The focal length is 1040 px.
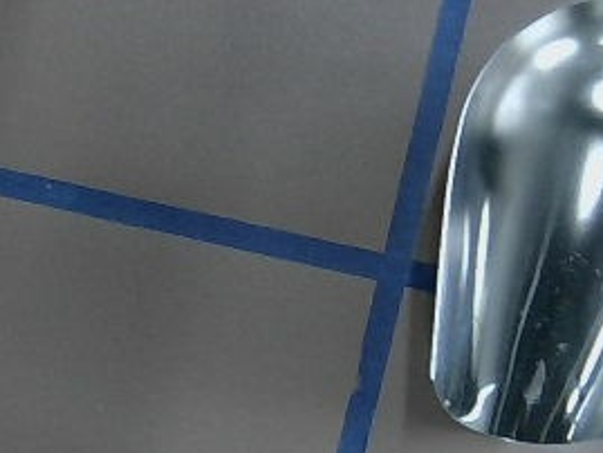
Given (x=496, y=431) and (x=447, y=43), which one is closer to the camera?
(x=496, y=431)

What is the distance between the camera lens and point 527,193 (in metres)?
0.353

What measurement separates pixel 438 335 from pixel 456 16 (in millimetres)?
117

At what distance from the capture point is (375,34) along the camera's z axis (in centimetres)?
38.7

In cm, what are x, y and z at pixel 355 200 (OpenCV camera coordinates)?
(1.9, -0.9, 37.7)

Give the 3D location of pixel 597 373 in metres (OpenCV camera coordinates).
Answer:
(0.097, 0.049, 0.353)

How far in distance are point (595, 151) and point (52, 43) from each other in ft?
0.623

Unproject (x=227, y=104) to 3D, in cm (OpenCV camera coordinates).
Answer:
(-2.7, -4.4, 37.8)

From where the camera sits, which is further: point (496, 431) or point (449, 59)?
point (449, 59)

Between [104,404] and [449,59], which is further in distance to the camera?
[449,59]

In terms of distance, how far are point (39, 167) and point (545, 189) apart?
0.174 m

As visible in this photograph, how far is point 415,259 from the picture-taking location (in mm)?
376

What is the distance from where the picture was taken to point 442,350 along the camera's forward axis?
357 mm

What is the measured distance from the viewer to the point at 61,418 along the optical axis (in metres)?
0.356

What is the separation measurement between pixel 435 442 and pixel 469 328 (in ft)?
0.144

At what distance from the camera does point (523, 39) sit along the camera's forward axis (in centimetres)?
34.9

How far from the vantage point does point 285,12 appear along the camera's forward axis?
385mm

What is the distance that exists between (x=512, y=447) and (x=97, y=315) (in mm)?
153

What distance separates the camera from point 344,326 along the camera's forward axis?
370 mm

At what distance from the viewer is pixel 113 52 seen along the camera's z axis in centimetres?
37.7

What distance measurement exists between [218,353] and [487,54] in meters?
0.144
